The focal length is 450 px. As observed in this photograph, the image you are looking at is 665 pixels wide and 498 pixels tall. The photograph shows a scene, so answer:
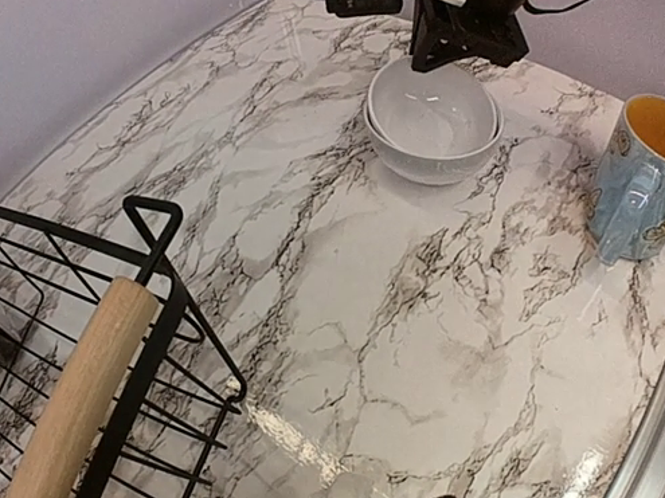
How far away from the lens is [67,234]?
21.6 centimetres

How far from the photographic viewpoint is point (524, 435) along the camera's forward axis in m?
0.268

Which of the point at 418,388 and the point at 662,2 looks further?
the point at 662,2

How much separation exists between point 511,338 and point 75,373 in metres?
0.284

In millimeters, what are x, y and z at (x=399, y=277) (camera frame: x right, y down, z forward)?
(52, 22, 351)

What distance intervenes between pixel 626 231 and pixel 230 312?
300mm

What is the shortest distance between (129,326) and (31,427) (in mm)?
299

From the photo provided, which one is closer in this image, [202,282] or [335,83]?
[202,282]

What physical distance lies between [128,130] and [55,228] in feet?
1.141

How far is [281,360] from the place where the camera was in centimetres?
32.4

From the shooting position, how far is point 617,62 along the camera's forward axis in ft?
1.489

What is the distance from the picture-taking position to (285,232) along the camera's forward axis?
0.390 metres

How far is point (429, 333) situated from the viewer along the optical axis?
1.053 feet

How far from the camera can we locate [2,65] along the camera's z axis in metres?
0.437

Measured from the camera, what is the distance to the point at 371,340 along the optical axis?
12.76 inches

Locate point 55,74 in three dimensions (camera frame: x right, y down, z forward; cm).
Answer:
(-37.1, -24.4, 50.7)

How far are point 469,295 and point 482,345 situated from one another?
42 mm

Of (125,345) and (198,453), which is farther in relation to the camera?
(198,453)

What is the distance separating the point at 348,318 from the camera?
1.103 ft

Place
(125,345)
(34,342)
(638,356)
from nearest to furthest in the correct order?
1. (125,345)
2. (638,356)
3. (34,342)

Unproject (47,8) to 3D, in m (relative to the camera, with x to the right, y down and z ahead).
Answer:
(-0.361, -0.318, 0.451)

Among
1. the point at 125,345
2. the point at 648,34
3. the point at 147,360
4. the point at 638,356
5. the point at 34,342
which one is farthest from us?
the point at 648,34

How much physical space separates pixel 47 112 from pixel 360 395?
21.67 inches
